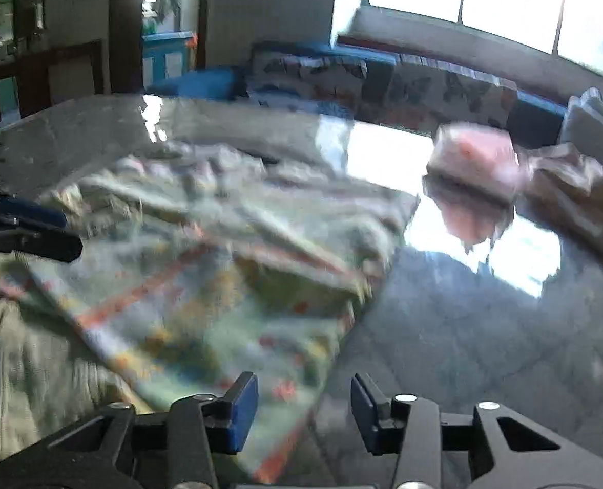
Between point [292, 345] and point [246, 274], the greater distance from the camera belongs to point [246, 274].
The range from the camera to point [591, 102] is 146.9 cm.
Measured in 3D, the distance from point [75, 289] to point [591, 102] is 223.8 cm.
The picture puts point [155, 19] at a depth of 330.1 cm.
